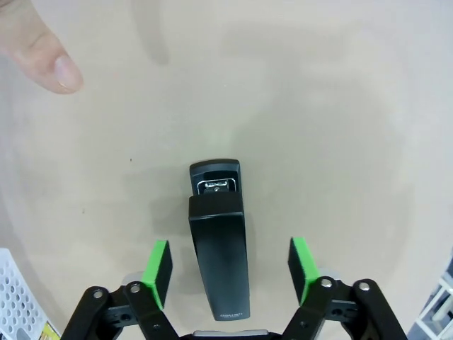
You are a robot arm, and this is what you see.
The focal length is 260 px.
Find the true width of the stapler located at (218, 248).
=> 2.6 cm.
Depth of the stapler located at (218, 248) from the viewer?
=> 12.9 cm.
